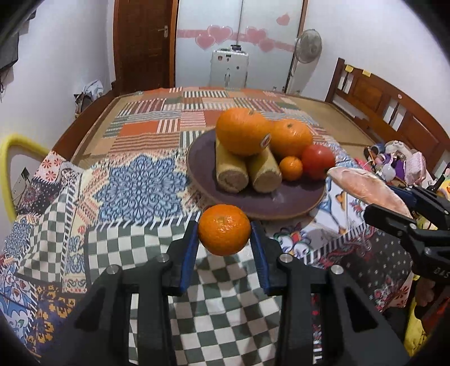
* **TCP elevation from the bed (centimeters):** 4.3
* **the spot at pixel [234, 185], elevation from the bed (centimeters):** 2.2
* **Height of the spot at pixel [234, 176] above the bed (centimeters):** 3.5
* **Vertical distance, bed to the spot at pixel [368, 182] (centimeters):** 8.8
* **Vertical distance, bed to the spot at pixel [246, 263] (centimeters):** 0.0
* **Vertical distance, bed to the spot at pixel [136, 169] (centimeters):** 0.0
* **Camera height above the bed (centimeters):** 15.8
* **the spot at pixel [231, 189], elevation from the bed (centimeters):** 1.7
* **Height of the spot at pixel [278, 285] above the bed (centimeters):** 8.4
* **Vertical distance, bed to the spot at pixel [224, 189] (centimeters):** 1.6
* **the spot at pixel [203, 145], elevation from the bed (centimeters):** 2.5
